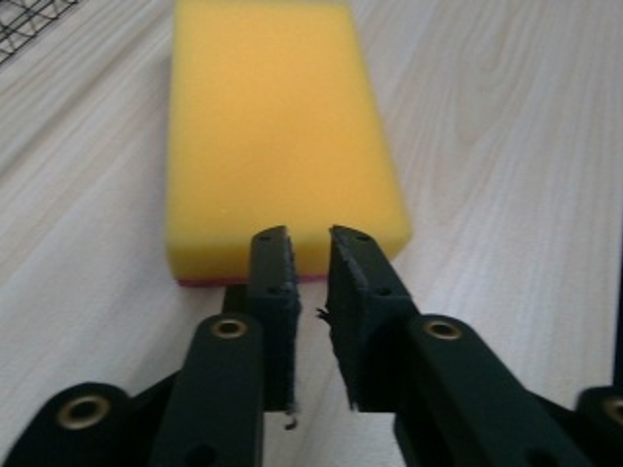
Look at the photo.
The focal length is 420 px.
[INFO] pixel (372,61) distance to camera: 20 centimetres
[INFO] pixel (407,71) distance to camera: 20 centimetres
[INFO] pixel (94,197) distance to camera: 14 centimetres
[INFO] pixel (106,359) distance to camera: 12 centimetres
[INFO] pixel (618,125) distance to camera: 21 centimetres
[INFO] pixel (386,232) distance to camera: 11 centimetres
